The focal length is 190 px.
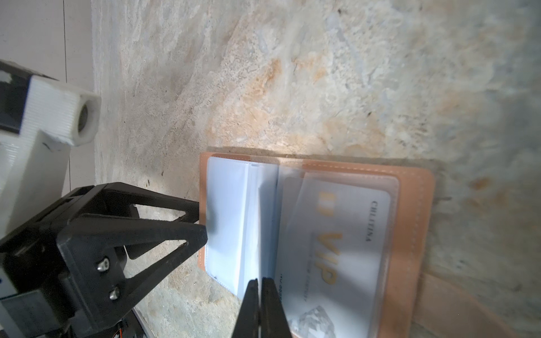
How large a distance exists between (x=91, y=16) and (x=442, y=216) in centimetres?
74.1

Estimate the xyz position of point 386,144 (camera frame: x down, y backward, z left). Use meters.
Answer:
(-0.015, -0.091, -0.059)

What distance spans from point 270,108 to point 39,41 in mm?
659

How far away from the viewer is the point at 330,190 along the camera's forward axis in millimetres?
101

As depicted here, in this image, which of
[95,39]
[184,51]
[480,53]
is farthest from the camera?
[95,39]

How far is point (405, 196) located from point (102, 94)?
22.93 inches

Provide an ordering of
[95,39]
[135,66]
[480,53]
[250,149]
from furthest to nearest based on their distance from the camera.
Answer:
[95,39] > [135,66] > [250,149] > [480,53]

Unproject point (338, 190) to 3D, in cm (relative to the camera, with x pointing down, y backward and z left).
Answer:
(0.6, -9.8, -3.9)

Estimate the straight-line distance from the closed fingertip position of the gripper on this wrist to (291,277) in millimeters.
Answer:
29

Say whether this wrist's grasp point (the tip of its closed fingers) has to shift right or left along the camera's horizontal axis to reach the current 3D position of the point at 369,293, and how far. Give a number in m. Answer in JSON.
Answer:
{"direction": "right", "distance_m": 0.051}

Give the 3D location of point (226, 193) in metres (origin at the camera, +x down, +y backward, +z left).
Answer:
(0.011, -0.155, 0.029)

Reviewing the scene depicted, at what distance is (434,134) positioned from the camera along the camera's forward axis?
8.0 centimetres

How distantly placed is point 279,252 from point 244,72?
12.7 cm

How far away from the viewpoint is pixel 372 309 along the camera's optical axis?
0.090 m

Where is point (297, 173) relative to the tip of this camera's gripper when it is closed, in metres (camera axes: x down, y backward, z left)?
(-0.054, -0.019, -0.020)

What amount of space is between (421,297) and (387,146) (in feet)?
0.215

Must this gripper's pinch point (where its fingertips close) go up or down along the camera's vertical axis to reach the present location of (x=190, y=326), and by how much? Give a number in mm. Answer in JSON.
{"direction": "down", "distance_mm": 108}

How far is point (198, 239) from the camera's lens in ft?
0.527

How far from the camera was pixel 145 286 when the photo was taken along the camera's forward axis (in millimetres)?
142

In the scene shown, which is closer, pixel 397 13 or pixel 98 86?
pixel 397 13

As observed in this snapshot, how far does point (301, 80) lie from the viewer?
0.386ft

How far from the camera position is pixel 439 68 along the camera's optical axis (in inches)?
3.06

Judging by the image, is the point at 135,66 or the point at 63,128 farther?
the point at 135,66

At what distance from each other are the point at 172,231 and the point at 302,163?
0.348 ft

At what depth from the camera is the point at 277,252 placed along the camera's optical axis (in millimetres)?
125

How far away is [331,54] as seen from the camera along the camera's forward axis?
4.16 inches
